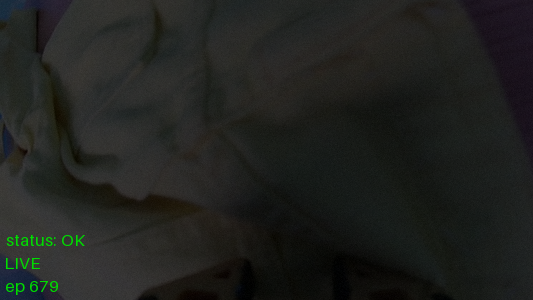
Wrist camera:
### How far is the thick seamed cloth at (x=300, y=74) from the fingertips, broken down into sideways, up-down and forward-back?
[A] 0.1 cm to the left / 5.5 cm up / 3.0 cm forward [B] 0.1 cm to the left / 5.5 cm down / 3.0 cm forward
A

